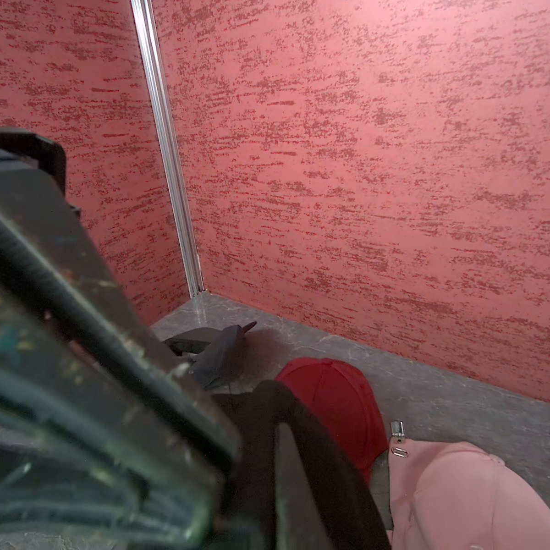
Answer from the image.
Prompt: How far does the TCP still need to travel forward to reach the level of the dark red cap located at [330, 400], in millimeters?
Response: 252 mm ahead.

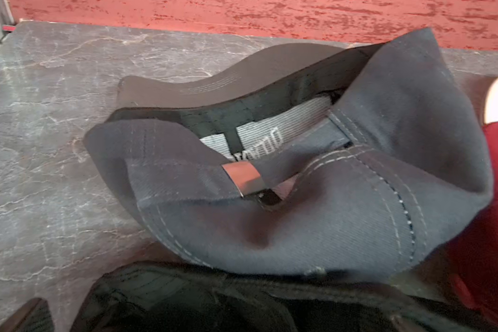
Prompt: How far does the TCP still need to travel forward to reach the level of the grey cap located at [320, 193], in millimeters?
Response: 33 mm ahead.

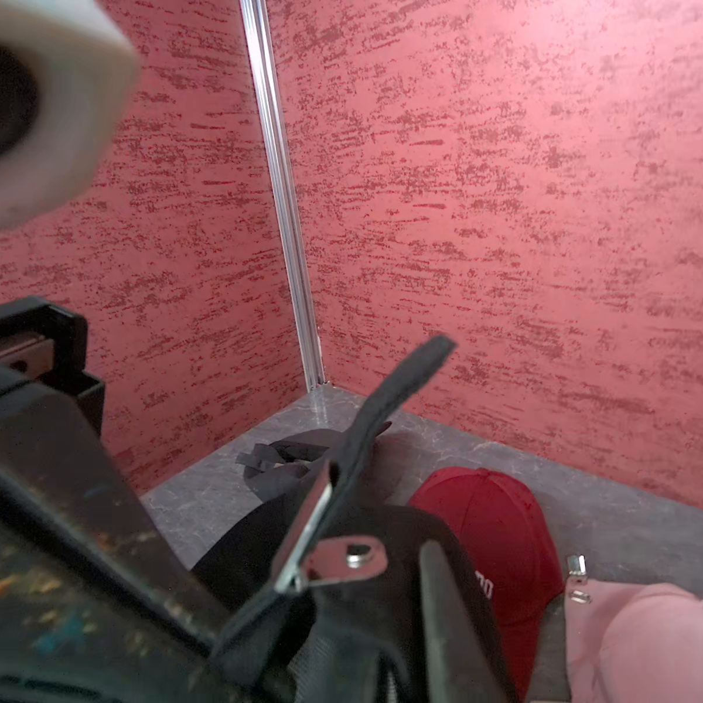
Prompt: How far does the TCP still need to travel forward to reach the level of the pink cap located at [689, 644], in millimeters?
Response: 131 mm ahead.

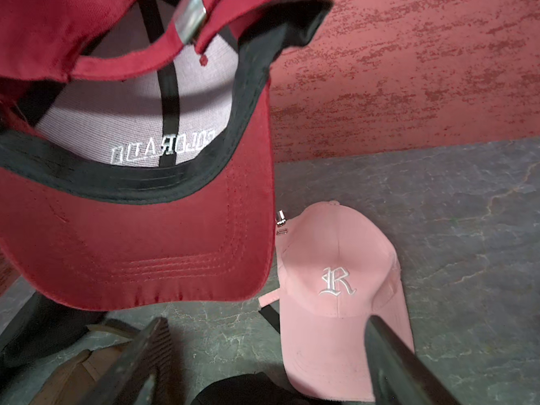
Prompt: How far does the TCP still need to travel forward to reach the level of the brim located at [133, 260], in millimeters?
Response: 88 mm ahead.

